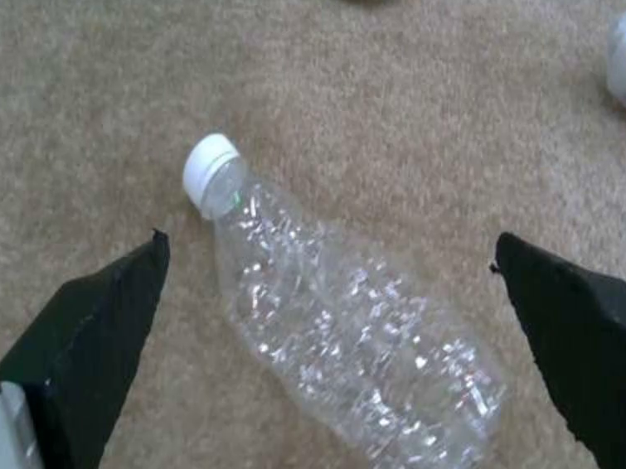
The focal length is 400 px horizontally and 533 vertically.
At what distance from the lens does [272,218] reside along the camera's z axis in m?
0.234

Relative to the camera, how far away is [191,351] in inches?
8.30

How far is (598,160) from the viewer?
1.056 ft

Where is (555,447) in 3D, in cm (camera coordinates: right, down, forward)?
(12.8, 8.4, 21.1)

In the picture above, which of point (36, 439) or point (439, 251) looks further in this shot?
point (439, 251)

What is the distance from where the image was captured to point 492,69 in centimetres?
36.1

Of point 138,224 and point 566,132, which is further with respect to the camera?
point 566,132

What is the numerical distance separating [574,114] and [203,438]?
0.348m

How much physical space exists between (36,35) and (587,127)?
446mm

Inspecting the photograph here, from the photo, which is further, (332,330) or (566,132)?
(566,132)

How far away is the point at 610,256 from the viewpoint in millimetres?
278

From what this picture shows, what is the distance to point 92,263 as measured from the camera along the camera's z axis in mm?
225

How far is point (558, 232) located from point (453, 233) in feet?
0.258

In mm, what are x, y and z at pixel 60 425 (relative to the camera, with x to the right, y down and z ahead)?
(-46, 26, 71)

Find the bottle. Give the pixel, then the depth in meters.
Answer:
(352, 341), 0.211 meters

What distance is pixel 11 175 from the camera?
0.244 meters

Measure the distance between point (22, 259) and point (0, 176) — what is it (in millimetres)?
54

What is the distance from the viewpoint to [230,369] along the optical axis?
0.210 meters
